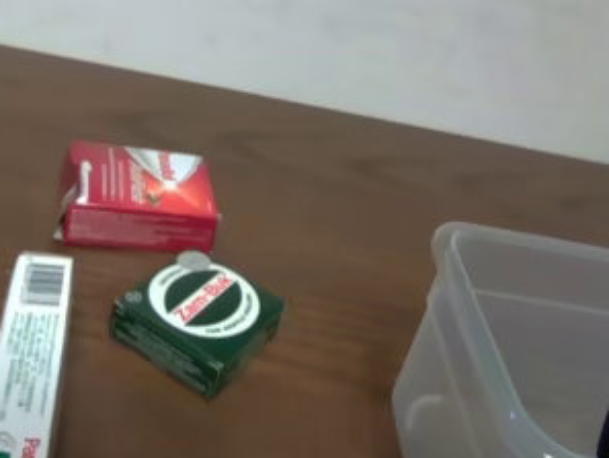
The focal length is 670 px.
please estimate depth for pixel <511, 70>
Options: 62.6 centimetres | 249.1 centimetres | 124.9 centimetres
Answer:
62.6 centimetres
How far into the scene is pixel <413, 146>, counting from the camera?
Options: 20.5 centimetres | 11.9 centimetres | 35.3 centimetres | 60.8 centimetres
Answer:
60.8 centimetres
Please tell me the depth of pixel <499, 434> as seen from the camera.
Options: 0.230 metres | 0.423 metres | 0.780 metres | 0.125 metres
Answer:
0.230 metres
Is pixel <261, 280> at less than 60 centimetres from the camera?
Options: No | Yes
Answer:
Yes
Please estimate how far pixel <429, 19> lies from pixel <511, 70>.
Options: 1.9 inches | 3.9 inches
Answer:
3.9 inches
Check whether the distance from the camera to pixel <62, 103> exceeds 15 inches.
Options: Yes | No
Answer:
Yes
